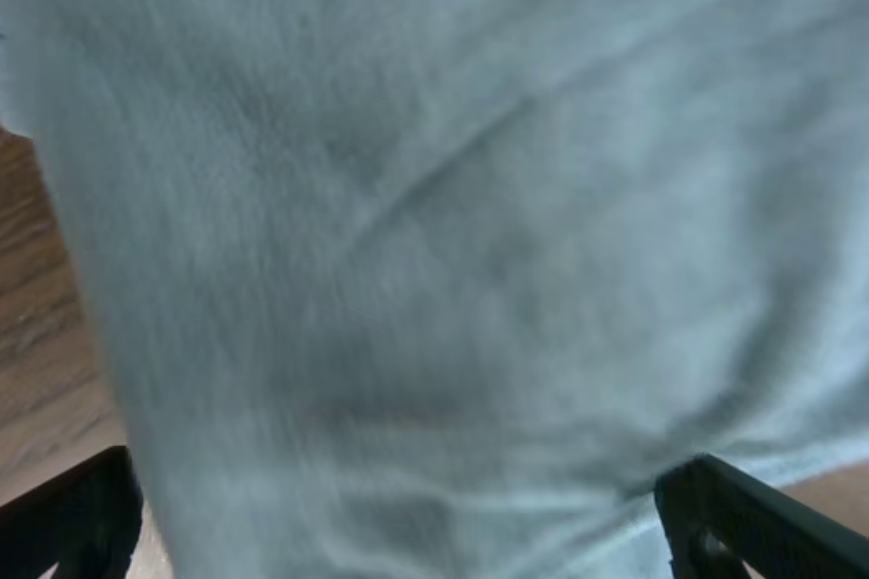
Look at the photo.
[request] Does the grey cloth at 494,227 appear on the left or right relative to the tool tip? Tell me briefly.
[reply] Looks like right.
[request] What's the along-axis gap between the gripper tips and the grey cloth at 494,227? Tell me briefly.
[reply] Roughly 1.4 inches.
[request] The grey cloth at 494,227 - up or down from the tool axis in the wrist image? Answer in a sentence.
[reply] It's up.
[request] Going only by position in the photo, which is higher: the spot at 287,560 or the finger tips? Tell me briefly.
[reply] In the photo, the finger tips appear higher than the spot at 287,560.
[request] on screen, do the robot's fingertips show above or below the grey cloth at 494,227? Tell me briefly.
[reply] In the image, the robot's fingertips are below the grey cloth at 494,227.
